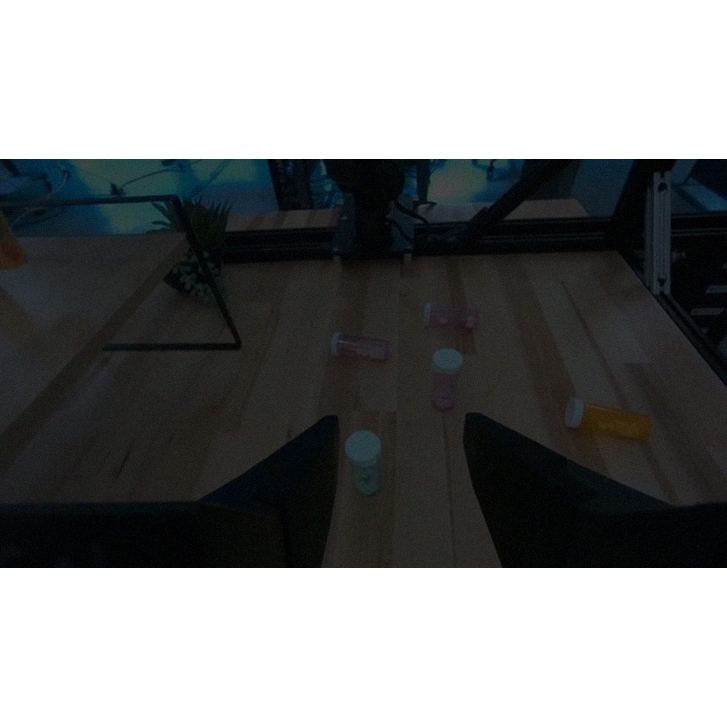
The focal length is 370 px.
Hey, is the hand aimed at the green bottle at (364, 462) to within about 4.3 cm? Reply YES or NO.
NO.
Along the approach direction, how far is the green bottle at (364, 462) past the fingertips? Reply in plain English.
Along where the gripper points, the separation between its tips and the green bottle at (364, 462) is 12.7 cm.
